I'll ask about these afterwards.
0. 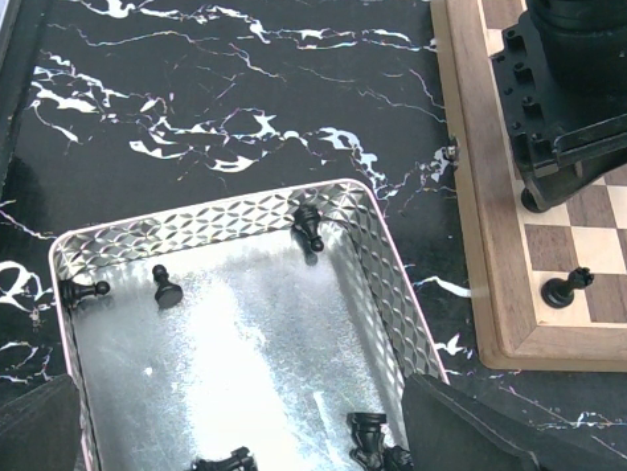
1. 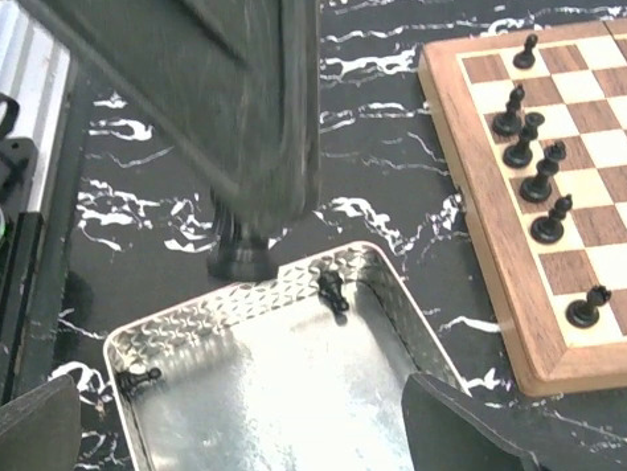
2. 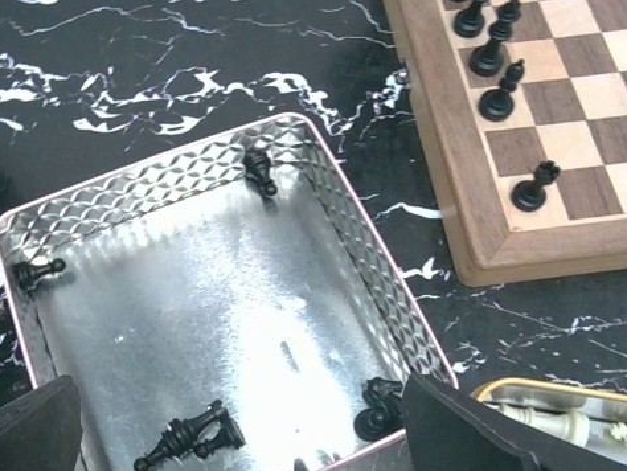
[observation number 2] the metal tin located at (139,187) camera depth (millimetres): 307
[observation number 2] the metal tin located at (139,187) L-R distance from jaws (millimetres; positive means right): -55
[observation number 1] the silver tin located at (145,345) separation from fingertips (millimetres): 207
